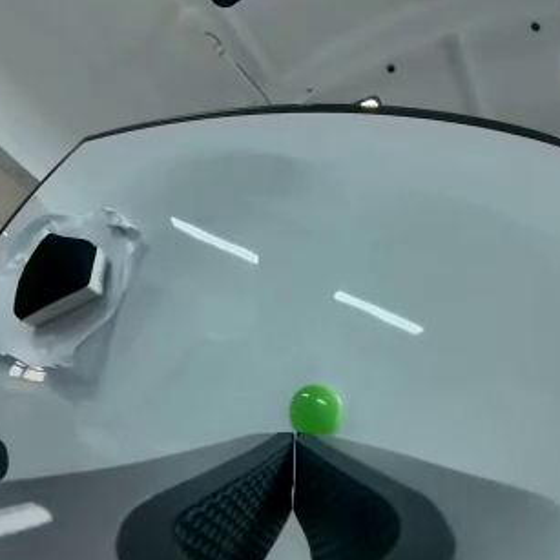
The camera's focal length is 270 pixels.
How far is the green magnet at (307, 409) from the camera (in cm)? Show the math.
Real size ≈ 3.0 cm
Opposite edges: (289, 409), (342, 409)
Apparent size = 342 - 289 = 53 px
Distance = focal length · real size / apparent size = 270 · 3.0 / 53 = 15.3 cm
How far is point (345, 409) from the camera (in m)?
0.15
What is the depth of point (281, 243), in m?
0.22
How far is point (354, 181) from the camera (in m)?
0.24
